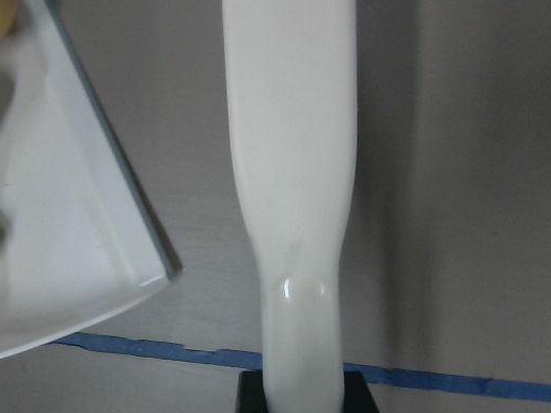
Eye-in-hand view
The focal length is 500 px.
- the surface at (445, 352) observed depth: 271 millimeters.
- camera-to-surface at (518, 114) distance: 263 millimeters.
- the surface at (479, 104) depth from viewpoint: 264 millimeters.
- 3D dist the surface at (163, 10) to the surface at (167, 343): 187 millimeters.
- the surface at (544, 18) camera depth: 260 millimeters.
